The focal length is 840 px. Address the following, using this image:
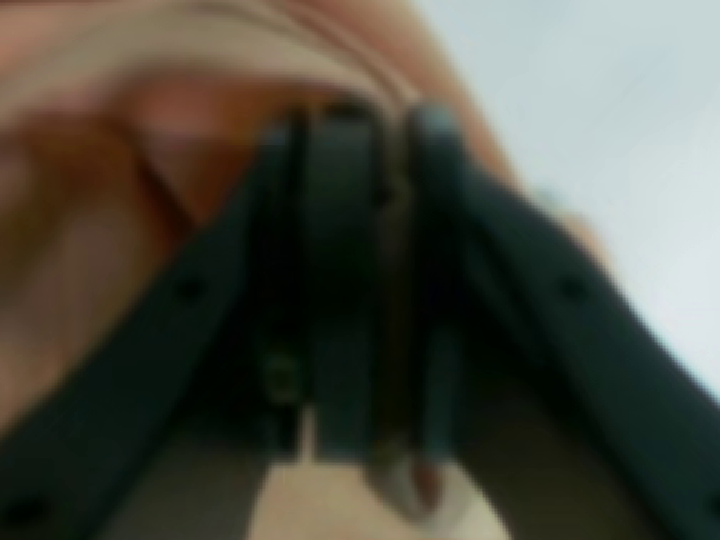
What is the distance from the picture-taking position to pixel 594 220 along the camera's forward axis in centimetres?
22.8

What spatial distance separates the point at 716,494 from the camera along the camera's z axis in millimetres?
59

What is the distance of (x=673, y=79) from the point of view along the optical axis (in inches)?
9.42

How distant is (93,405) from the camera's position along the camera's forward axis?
71mm

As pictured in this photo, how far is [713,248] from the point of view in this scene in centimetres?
23.5

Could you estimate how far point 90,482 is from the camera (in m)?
0.06

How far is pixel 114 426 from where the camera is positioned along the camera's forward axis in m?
0.07
